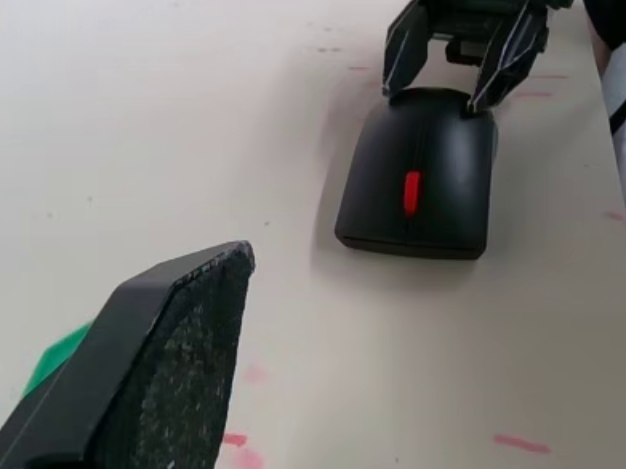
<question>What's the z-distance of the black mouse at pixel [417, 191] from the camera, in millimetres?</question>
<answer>250 millimetres.</answer>
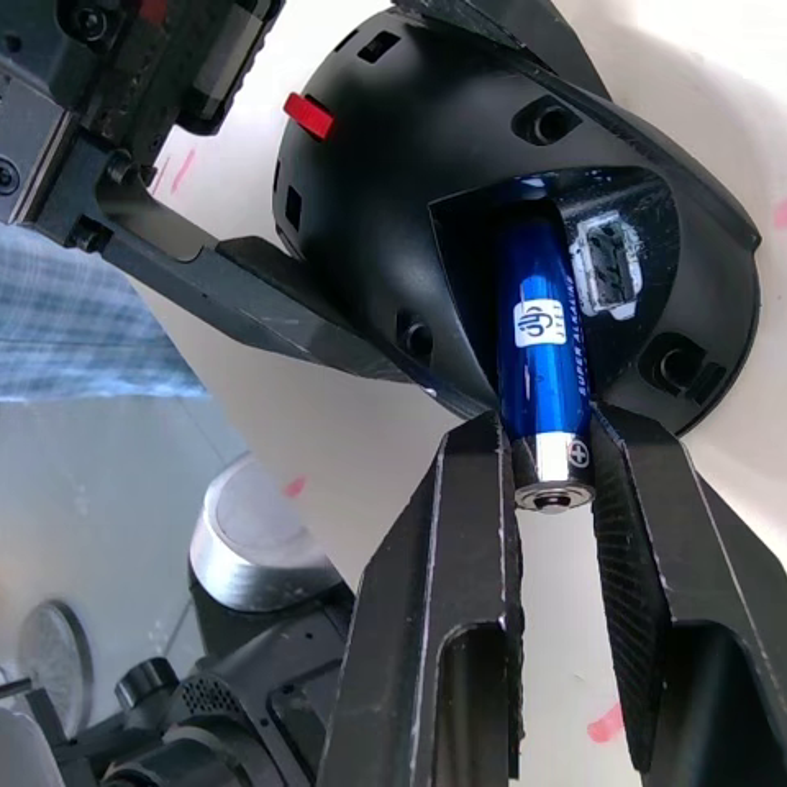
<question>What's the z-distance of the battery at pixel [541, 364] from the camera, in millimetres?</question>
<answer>101 millimetres.</answer>
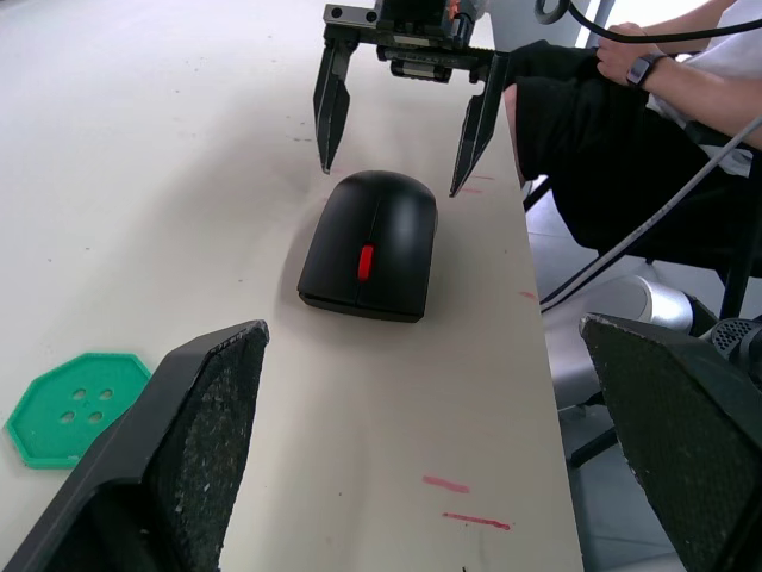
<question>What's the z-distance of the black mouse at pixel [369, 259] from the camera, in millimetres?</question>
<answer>217 millimetres.</answer>
